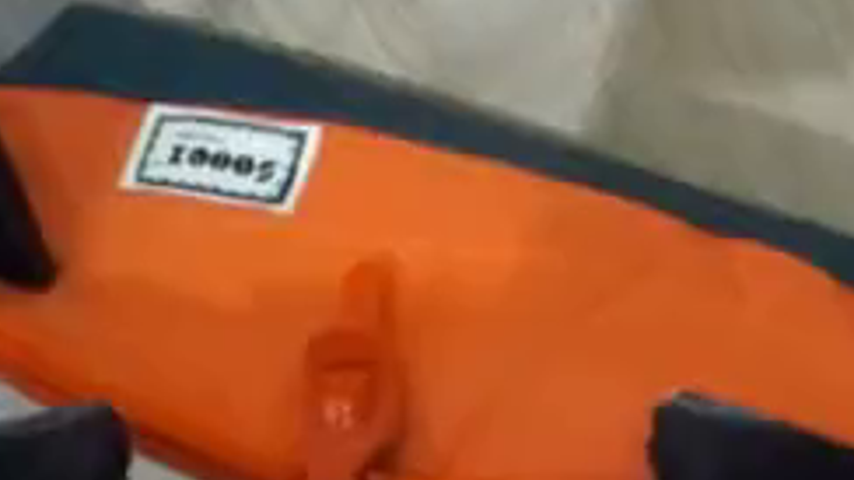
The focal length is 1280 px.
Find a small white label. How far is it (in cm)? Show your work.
Pixel: (218, 155)
Opposite edges: (135, 143), (308, 170)
Span in pixels = √((308 − 135)² + (170 − 143)²) = 175 px
Actual span ≈ 3.6 cm
Depth = focal length × actual span / span in pixels = 1280 × 3.6 / 175 = 26.3 cm
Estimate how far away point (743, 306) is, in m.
0.237
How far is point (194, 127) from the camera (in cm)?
25.8
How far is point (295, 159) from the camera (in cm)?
25.3
